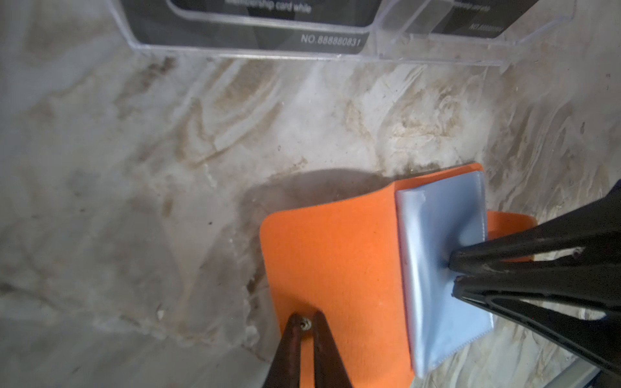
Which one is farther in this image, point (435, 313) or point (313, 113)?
point (435, 313)

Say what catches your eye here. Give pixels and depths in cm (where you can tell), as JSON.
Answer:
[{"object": "clear tiered stand", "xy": [437, 50]}, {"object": "small metal snap button", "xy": [305, 324], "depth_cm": 9.3}]

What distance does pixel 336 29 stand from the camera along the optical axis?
0.285ft

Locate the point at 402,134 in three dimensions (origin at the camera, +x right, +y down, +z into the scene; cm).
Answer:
(5.1, -3.4, 11.5)

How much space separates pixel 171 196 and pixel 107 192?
1.8 cm

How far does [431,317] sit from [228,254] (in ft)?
0.363

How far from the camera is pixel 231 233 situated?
0.286ft

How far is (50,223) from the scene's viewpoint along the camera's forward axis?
68mm

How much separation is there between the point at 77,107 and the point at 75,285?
0.053 meters

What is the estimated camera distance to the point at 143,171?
2.97 inches

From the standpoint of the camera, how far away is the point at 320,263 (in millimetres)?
93

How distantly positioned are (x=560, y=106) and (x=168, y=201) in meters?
0.268

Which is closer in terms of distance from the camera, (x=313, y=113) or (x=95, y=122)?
(x=95, y=122)

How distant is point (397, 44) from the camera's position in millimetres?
109

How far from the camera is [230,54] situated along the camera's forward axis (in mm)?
83

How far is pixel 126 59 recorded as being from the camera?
2.82 inches

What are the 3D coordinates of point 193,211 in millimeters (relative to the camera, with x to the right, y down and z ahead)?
(-42, 3, 82)

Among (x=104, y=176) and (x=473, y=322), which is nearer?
(x=104, y=176)
